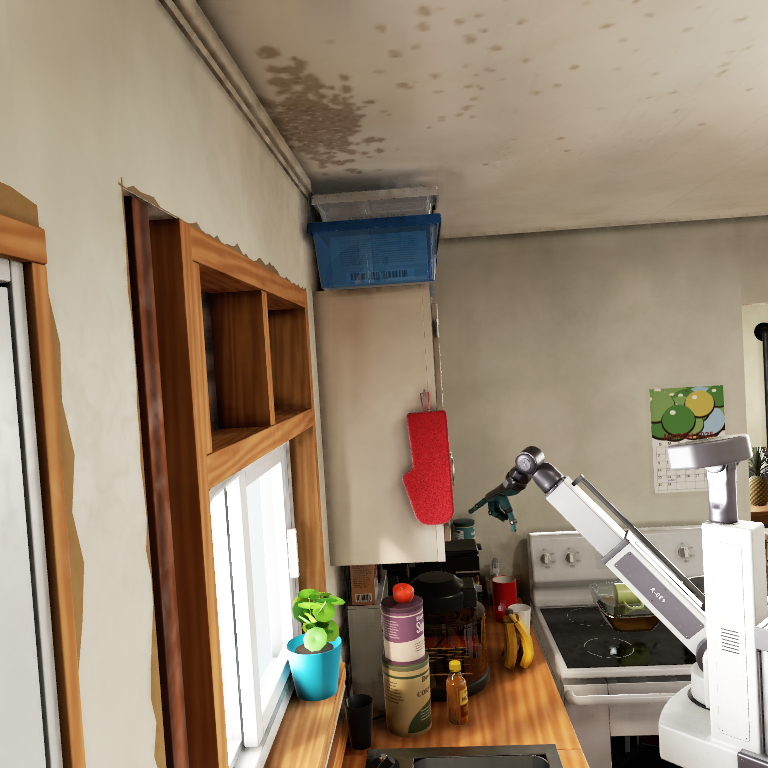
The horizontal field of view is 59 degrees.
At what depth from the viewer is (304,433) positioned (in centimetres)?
173.6

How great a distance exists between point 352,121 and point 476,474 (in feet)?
5.974

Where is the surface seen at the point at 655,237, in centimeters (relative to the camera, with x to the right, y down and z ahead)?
(112.8, -60.9, 282.4)

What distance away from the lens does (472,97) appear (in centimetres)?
131.9

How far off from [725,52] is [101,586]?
1.275 meters

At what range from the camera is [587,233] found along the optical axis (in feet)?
9.316

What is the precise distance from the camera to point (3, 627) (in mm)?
462

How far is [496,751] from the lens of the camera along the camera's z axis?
1781mm

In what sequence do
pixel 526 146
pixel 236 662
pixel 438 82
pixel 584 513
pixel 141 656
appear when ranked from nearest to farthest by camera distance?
1. pixel 141 656
2. pixel 438 82
3. pixel 236 662
4. pixel 526 146
5. pixel 584 513

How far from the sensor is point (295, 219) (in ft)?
5.477

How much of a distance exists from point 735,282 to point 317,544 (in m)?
2.116

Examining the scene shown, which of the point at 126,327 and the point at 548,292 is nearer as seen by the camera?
the point at 126,327

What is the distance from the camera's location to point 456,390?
2.896 m

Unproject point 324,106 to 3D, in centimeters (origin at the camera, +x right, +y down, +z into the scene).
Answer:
(-11.5, -53.8, 131.8)

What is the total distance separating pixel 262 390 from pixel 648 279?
6.886 feet

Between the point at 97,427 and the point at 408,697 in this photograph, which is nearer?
the point at 97,427

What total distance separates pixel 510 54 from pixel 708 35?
0.321m

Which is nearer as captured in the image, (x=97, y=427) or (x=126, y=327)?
(x=97, y=427)

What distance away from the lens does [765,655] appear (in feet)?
4.893

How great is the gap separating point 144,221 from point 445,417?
47.00 inches

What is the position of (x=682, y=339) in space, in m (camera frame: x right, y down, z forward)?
(1.245, -0.186, 2.834)

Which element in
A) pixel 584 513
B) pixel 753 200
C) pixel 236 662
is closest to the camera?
pixel 236 662

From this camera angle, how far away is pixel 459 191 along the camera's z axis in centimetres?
206.7
